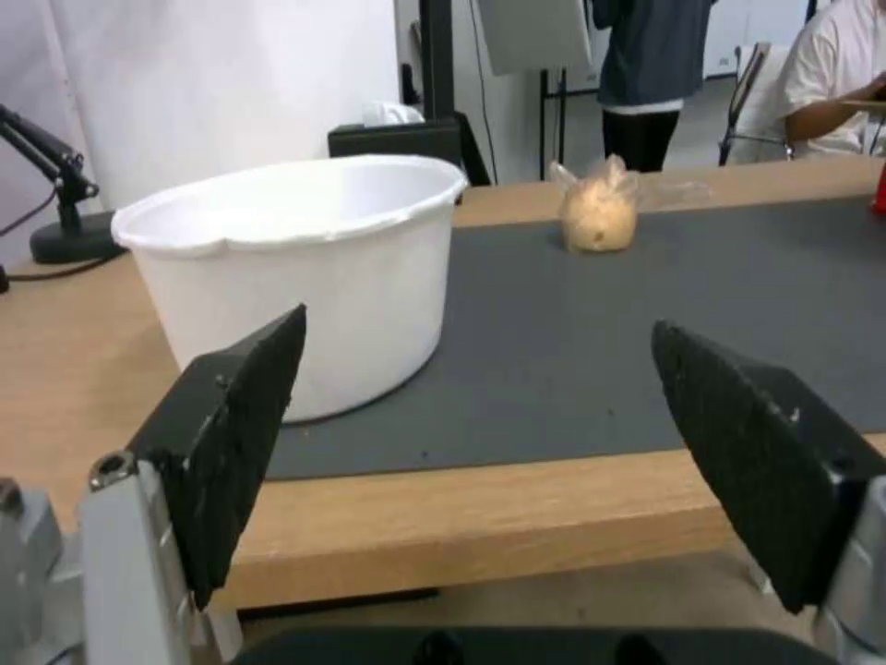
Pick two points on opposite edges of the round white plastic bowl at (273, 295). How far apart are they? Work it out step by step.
Real size ≈ 17.8 cm
Edges: (160, 318), (448, 261)
Apparent size = √((448 - 160)² + (318 - 261)²) = 294 px
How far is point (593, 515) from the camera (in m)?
0.217
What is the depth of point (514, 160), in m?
2.977
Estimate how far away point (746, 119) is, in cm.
197.0
